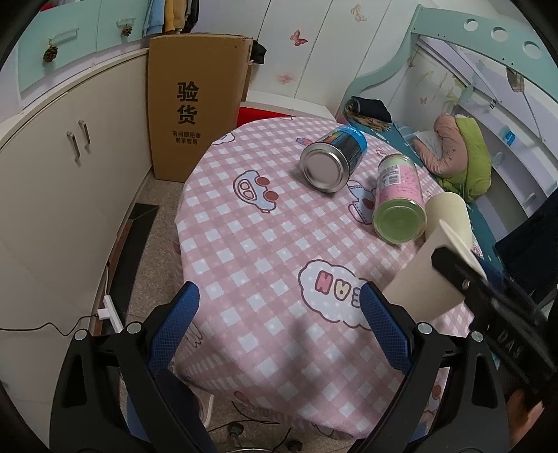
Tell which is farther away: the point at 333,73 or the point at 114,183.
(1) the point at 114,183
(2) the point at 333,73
(2)
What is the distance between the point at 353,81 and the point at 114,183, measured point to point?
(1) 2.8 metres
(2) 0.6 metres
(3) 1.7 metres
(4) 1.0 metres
(3)
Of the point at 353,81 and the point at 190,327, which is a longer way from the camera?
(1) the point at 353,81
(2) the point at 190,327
(1)
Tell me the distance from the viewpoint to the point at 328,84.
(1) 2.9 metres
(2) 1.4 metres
(2)
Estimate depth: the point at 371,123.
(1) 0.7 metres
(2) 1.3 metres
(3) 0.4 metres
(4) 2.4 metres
(2)
